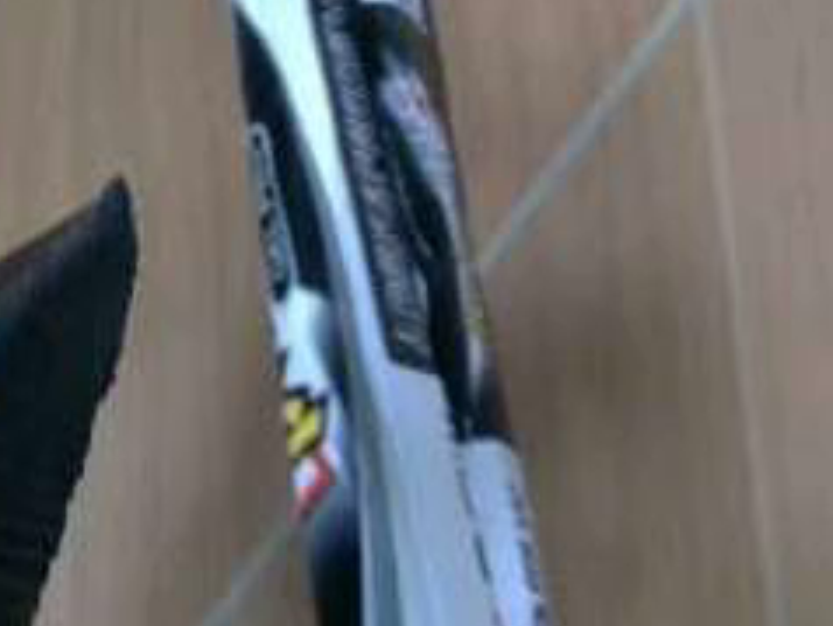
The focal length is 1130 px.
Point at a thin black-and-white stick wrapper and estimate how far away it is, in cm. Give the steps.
Location: (390, 379)
Edges: (266, 289), (466, 255)
Size in pixels = √((466 − 266)² + (289 − 255)²) = 203 px
Actual size ≈ 3.2 cm
Distance from the camera = focal length × actual size / size in pixels = 1130 × 3.2 / 203 = 17.8 cm
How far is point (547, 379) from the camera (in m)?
0.20
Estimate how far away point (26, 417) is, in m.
0.09
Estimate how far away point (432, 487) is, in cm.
15.9
